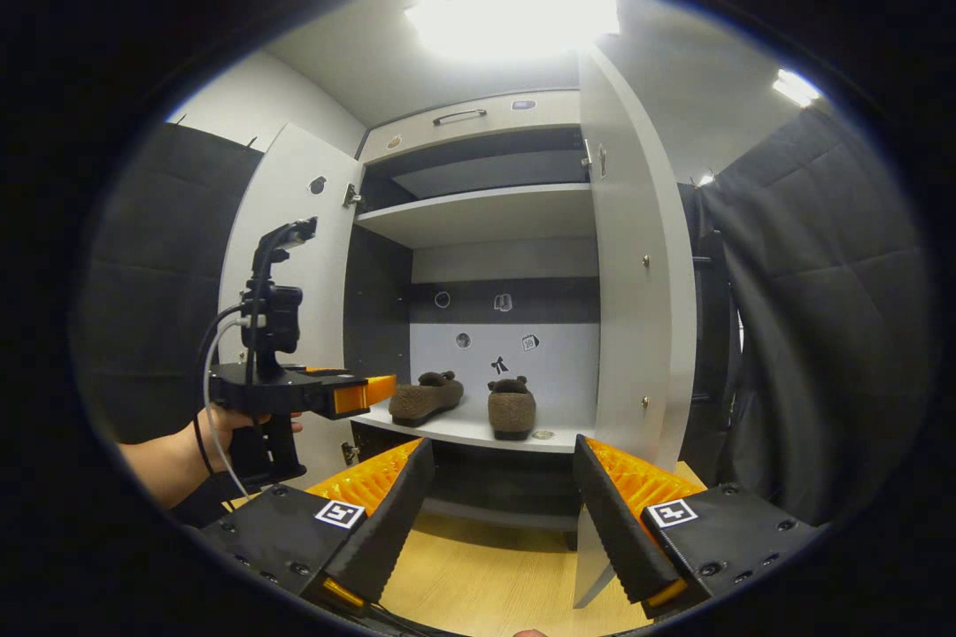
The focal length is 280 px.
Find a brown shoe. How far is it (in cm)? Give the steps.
Pixel: (512, 399)
Edge pixels: (488, 407), (535, 407)
Span in the image = 535 - 488 = 47 px
Physical span: about 7.3 cm
Depth = focal length * physical span / span in the image = 280 * 7.3 / 47 = 43.5 cm
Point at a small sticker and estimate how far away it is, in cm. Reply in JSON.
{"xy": [674, 511], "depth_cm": 5.9}
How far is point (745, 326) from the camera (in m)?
0.749
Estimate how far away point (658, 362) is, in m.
0.144
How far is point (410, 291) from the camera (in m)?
0.779
